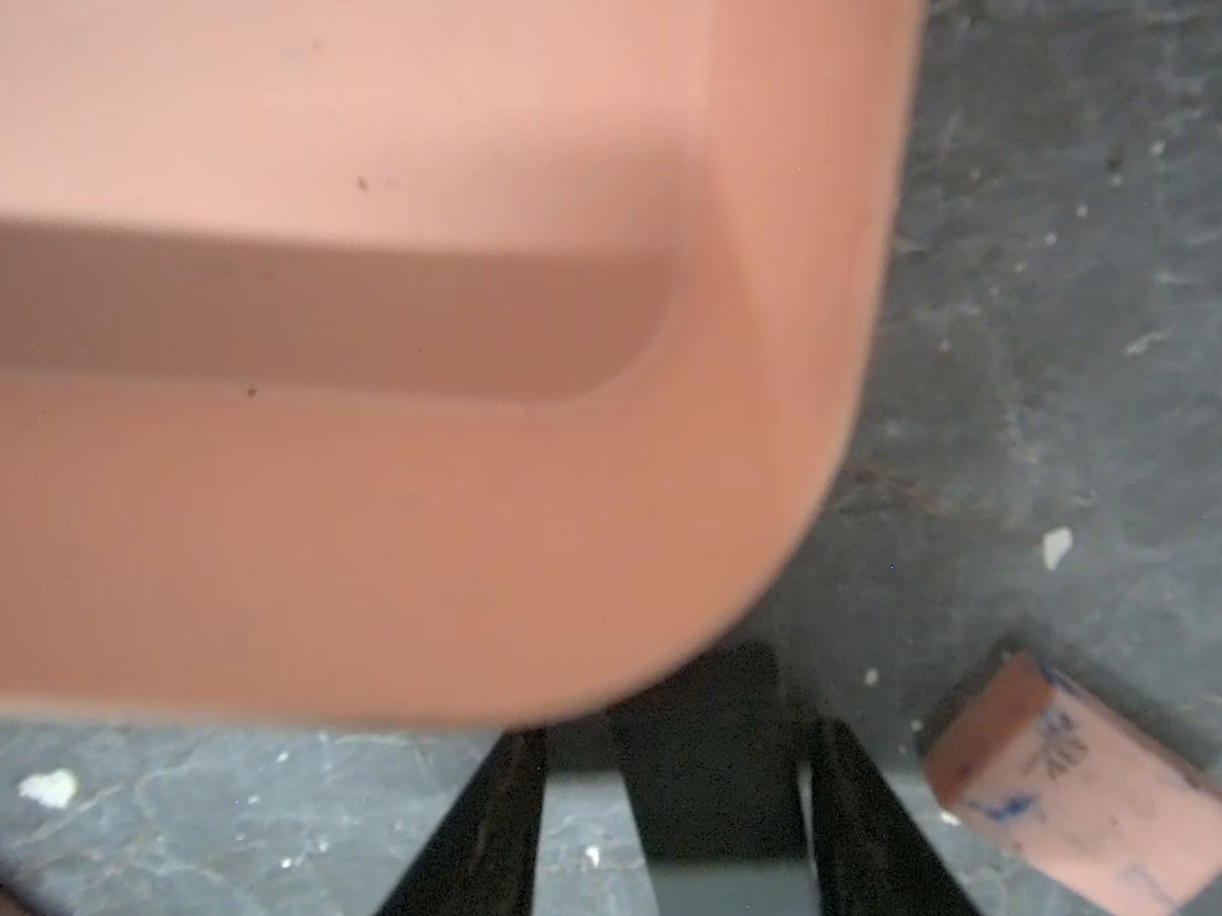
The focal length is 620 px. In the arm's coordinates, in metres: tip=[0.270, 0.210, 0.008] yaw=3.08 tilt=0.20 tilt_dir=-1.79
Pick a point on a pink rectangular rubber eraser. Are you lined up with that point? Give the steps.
Pink rectangular rubber eraser: pixel (1046, 774)
Spot straight below the gripper: (691, 747)
Error right in the image ≈ 0.053 m
Error up in the image ≈ -0.002 m
Image right, in the arm's axes = (cos(yaw), sin(yaw)) = (cos(3.08), sin(3.08)) = (-0.998, 0.062)
Image up, in the arm's axes = (-sin(yaw), cos(yaw)) = (-0.062, -0.998)
Move = error right × image right + error up × image up = 0.053 × (-0.998, 0.062) + (-0.002) × (-0.062, -0.998) = (-0.053, 0.005) m
Target = tip + move = (0.270, 0.210) + (-0.053, 0.005) = (0.217, 0.215) m
Distance to move = √((-0.053)² + 0.005²) = 0.053 m
Lined up (within 0.02 m)? 0.053 ≥ 0.02, so no
